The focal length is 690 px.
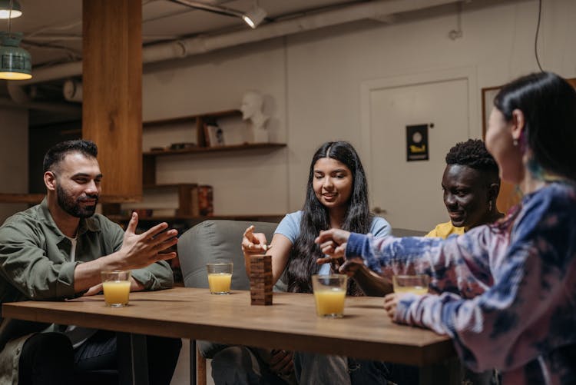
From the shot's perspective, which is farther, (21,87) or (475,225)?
(21,87)

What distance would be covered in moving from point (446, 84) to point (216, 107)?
8.69ft

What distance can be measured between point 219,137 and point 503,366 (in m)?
6.24

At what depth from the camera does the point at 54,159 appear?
2.70 meters

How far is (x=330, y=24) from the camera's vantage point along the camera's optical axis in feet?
21.1

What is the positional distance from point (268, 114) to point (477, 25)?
2.32 m

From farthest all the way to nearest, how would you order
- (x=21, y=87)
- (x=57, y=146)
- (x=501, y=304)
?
(x=21, y=87) > (x=57, y=146) > (x=501, y=304)

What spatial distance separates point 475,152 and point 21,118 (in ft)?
27.9

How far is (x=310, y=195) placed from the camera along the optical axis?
9.29 ft

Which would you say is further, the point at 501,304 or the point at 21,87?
the point at 21,87

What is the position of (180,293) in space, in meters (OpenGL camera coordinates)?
(-0.38, -0.35, -2.43)

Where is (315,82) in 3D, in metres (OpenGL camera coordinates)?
(0.27, 1.10, -6.89)

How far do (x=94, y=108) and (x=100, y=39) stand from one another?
49 cm

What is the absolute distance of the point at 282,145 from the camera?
703 centimetres

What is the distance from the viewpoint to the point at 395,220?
6355mm

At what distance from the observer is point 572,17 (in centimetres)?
545

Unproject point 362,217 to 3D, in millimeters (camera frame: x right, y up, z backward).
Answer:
(299, -101, -2752)

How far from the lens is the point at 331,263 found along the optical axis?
2.34m

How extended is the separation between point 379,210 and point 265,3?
86.1 inches

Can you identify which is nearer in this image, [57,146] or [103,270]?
[103,270]

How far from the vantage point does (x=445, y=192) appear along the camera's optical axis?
288 cm

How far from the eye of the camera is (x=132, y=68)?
4.89m

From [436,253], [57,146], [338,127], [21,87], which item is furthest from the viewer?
[21,87]
